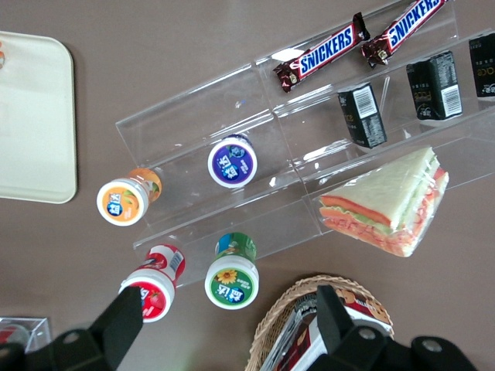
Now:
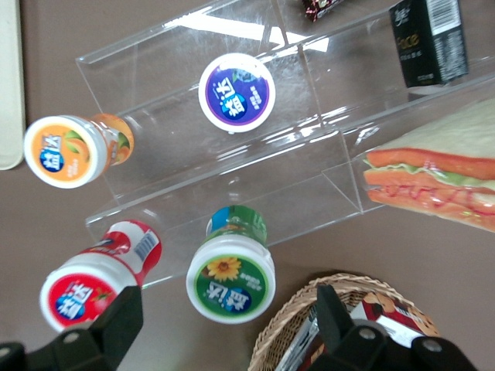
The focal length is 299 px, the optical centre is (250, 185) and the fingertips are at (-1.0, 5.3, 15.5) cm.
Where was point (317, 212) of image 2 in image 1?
[290, 234]
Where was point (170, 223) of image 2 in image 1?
[190, 245]
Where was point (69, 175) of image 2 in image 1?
[125, 218]
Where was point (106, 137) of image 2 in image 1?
[147, 190]
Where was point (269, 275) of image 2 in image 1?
[254, 279]
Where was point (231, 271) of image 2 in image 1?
[231, 277]
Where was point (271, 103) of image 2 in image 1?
[255, 169]
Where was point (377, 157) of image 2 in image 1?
[326, 200]
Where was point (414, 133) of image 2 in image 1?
[347, 186]
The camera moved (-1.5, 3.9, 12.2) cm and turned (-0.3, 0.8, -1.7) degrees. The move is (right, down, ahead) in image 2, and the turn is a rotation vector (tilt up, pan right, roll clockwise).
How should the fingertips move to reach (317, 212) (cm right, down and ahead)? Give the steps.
Match in image 1: (290, 234)
Lens distortion: small
Corrected for the turn = (290, 234) rotated by (0.3, -0.8, 1.7) degrees = (284, 233)
Parallax in x = 284 - 317 = -33 px
Pixels from centre = 284 - 250 = 34 px
Depth = (focal length * move right - pixels from centre * move ahead) / parallax = (299 * (-1.5) - 34 * 12.2) / (-33) = (-448.5 - 414.8) / (-33) = -863.3 / (-33) = 26.2 cm
Right of the camera = (x - centre x) * depth / focal length = (317 - 250) * 26.2 / 299 = 5.9 cm
Down from the camera = (y - centre y) * depth / focal length = (212 - 185) * 26.2 / 299 = 2.4 cm
From the fingertips = (right, down, depth) - fingertips = (5.9, 2.4, 26.2) - (-1.0, 5.3, 15.5) = (6.9, -2.9, 10.7) cm
If I closed now, would that point be between the fingertips? no
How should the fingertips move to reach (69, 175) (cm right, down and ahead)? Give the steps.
Match in image 1: (125, 218)
Lens distortion: small
Corrected for the turn = (125, 218) rotated by (0.3, -0.8, 1.7) degrees = (119, 213)
Parallax in x = 119 - 69 = 50 px
Pixels from centre = 119 - 250 = -131 px
Depth = (focal length * move right - pixels from centre * move ahead) / parallax = (299 * (-1.5) - (-131) * 12.2) / 50 = (-448.5 - (-1598.2)) / 50 = 1149.7 / 50 = 23.0 cm
Right of the camera: about -14.1 cm
Down from the camera: about -0.8 cm
From the fingertips = (right, down, depth) - fingertips = (-14.1, -0.8, 23.0) - (-1.0, 5.3, 15.5) = (-13.1, -6.1, 7.5) cm
If I closed now, would that point be between the fingertips? no
